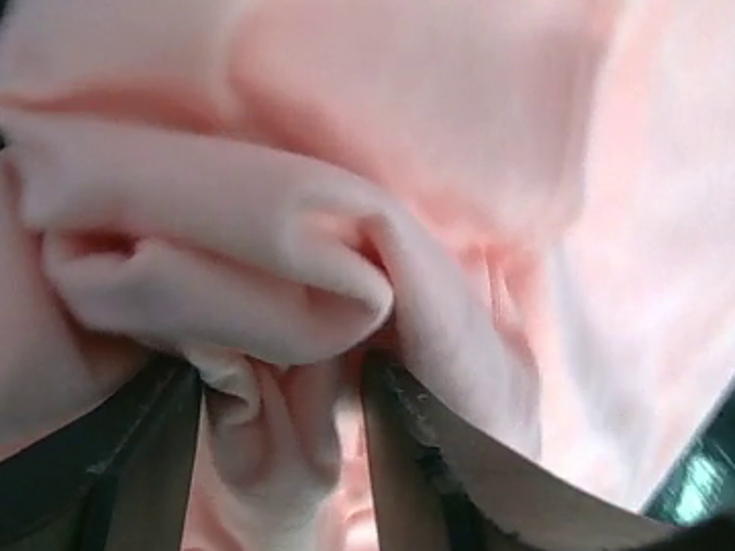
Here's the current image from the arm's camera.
### Is it the cloth at column 448, row 21 or the point at column 711, row 25 that's closer to the camera?
The cloth at column 448, row 21 sits closer.

### The cloth at column 448, row 21 from the point at column 211, row 290, distance? Measure in centimeters.
They're about 6.7 cm apart.

### Quick one: depth of the point at column 439, row 527? Measure in centimeters.
Around 7.6 cm.

### Which is closer: the point at column 597, row 445, the point at column 148, row 327?
The point at column 148, row 327.

### Camera-to-point at column 225, row 376 range? Measure in centimeters.
That's 13.2 cm.

### How far from the camera would you say the point at column 211, row 290 is? Measure in centimeters.
About 12.2 cm from the camera.

### Estimate how far from the lens the point at column 217, row 56 is. Measure in centimeters.
Maybe 12.5 cm.

